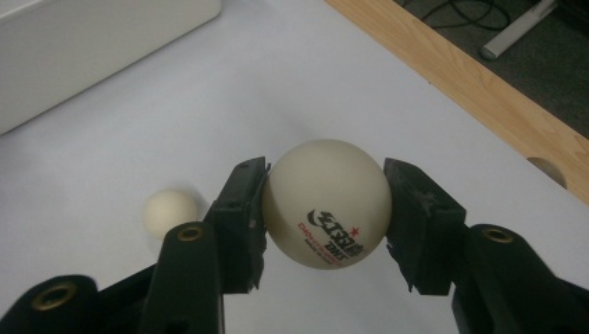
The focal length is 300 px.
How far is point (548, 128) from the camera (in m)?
0.35
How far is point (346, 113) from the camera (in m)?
0.31
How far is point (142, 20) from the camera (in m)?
0.28
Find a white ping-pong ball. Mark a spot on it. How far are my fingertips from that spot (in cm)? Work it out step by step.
Where the fingertips would meet: pixel (317, 184), depth: about 11.2 cm
White ping-pong ball: pixel (170, 210), depth: about 21.9 cm
Forward = object depth - fingertip depth = 21.9 - 11.2 = 10.7 cm
Right of the fingertips: about -9.9 cm
Down from the fingertips: about 2.6 cm
Total distance = sqrt(forward^2 + right^2 + down^2) = sqrt(10.7^2 + (-9.9)^2 + 2.6^2) = 14.8 cm
